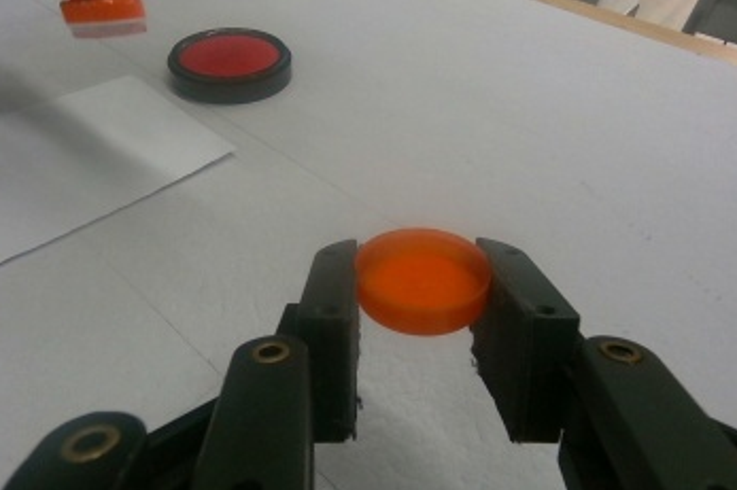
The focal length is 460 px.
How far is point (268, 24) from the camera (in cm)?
32.2
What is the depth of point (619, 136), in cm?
25.4
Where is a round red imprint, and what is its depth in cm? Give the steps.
Pixel: (228, 56)
Endpoints: (179, 57), (277, 57)
Span in pixels = 277 − 179 = 98 px
Real span ≈ 5.4 cm
Distance = focal length × real span / span in pixels = 460 × 5.4 / 98 = 25.3 cm
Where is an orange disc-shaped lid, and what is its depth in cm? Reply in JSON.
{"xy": [423, 270], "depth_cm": 8.2}
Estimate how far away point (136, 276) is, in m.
0.168
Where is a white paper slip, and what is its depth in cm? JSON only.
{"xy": [43, 168], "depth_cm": 20.4}
